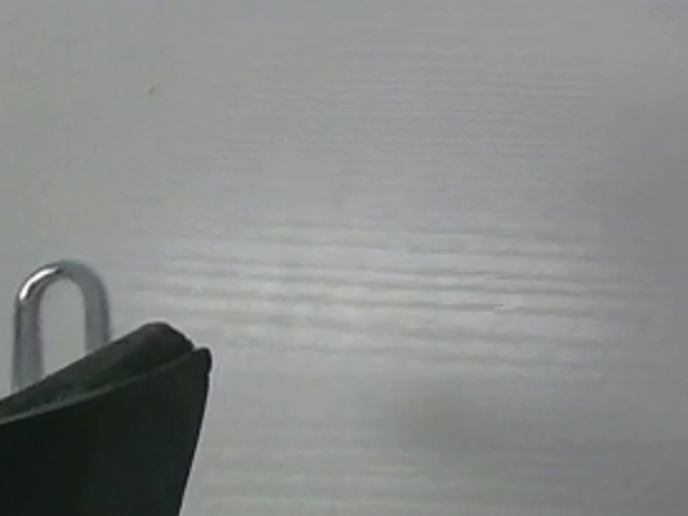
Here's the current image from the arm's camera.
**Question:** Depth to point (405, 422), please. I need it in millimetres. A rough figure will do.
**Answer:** 243

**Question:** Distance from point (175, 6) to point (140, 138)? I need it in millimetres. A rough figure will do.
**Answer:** 38

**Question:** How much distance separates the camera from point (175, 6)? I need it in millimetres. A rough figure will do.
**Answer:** 277

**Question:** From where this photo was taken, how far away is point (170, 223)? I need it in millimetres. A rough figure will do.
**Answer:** 268

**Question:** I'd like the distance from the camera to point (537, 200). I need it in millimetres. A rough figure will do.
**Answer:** 241

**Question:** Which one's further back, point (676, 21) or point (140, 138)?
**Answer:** point (140, 138)

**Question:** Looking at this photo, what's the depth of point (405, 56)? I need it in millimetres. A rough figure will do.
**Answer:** 256

